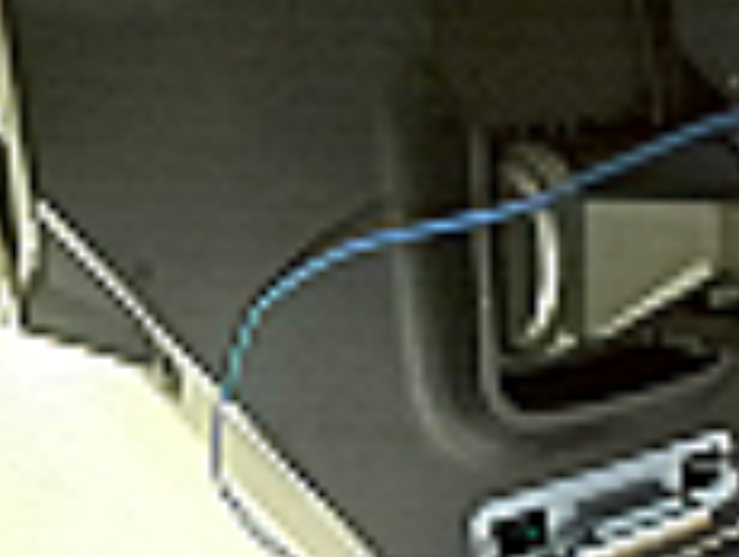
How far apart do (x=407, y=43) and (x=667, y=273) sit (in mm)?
210

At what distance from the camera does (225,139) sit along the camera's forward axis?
47.8 centimetres

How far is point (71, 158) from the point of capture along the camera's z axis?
456 millimetres

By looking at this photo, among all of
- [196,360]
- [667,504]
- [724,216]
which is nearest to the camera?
[724,216]

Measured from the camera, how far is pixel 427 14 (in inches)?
20.19

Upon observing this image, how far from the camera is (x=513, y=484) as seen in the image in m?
0.537

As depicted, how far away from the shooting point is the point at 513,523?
54.0cm

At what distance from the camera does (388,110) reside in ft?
1.655

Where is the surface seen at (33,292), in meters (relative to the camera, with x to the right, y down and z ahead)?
(-0.172, 0.008, 0.486)

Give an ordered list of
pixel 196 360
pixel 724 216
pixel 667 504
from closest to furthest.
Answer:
pixel 724 216 → pixel 196 360 → pixel 667 504

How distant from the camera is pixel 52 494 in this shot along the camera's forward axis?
788 mm

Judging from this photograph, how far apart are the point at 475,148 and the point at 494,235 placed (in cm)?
4.9

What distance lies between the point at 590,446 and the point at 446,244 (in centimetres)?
17.1

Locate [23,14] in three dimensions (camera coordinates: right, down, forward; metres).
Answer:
(-0.162, -0.126, 0.448)

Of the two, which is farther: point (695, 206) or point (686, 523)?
point (686, 523)

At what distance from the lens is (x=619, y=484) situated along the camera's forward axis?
566 mm

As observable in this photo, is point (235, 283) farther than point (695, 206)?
Yes

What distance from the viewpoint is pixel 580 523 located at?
55.4 cm

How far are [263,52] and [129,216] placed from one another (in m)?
0.112

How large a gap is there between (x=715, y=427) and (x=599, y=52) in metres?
0.283

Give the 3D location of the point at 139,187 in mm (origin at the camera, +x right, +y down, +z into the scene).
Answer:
(-114, -46, 465)

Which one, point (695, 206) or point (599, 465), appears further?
point (599, 465)

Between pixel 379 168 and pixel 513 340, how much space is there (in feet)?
0.410
